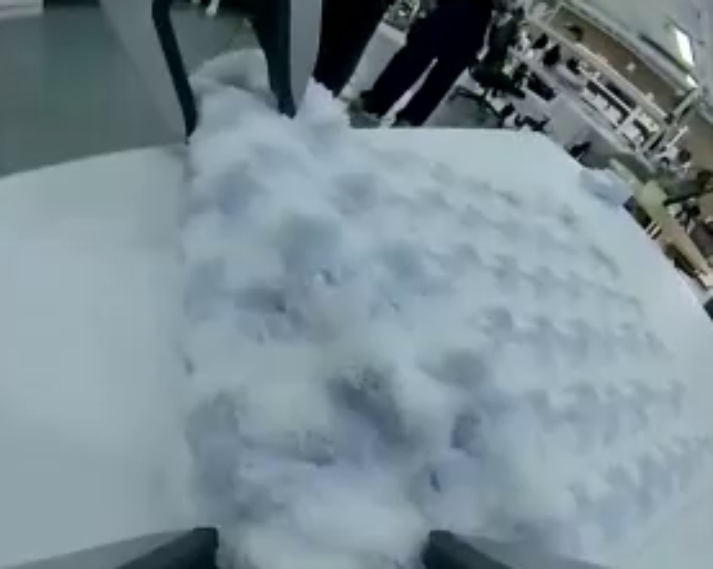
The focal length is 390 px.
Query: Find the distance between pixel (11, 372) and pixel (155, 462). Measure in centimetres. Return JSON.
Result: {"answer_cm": 6.3}
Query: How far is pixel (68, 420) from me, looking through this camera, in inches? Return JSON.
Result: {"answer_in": 4.1}
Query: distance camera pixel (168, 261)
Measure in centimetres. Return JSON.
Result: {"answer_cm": 16.7}
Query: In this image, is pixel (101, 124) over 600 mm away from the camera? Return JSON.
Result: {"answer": true}
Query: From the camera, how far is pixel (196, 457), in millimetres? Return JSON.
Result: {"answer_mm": 116}
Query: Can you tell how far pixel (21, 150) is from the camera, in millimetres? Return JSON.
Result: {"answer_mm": 1116}
